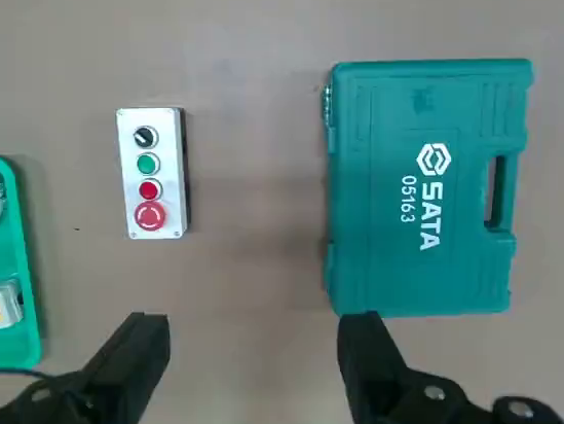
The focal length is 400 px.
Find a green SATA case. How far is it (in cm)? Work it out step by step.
Pixel: (427, 134)
Edges: (427, 61), (429, 315)
Size in pixels = sqrt((429 - 427)**2 + (315 - 61)**2) = 254 px
Actual size ~ 34.1 cm
Distance = focal length * actual size / size in pixels = 400 * 34.1 / 254 = 53.7 cm
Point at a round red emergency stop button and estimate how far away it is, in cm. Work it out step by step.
Pixel: (149, 213)
Edges: (135, 216), (165, 216)
Size in pixels = 165 - 135 = 30 px
Actual size ~ 3.8 cm
Distance = focal length * actual size / size in pixels = 400 * 3.8 / 30 = 50.7 cm
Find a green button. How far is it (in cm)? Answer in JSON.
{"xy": [147, 162], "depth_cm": 49.8}
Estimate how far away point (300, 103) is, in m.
0.558
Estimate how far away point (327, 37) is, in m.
0.540
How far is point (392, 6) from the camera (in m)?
0.534
